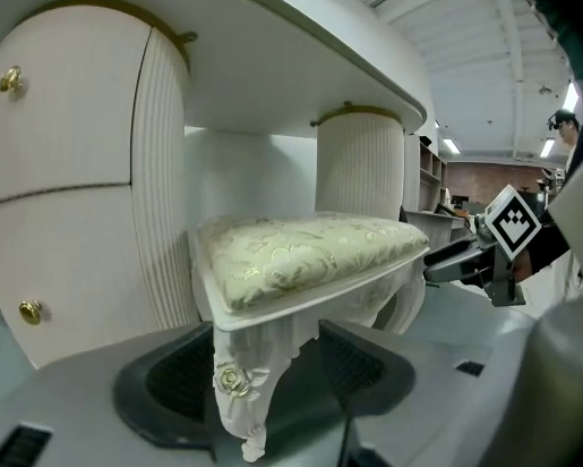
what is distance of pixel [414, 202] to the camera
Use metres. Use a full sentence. In this image, the depth of pixel [414, 202] is roughly 1.178 metres.
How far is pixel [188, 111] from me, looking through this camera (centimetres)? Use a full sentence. Pixel [188, 111] has a depth from the camera of 37.8 centimetres.
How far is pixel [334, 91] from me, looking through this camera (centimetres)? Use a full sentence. The distance between the lens and pixel [334, 91] is 33.2 centimetres.
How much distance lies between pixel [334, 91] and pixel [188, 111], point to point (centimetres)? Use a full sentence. The actual distance between pixel [334, 91] and pixel [188, 111] is close to 39.4 centimetres.
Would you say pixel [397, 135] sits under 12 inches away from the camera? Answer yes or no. no
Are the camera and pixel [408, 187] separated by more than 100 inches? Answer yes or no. no
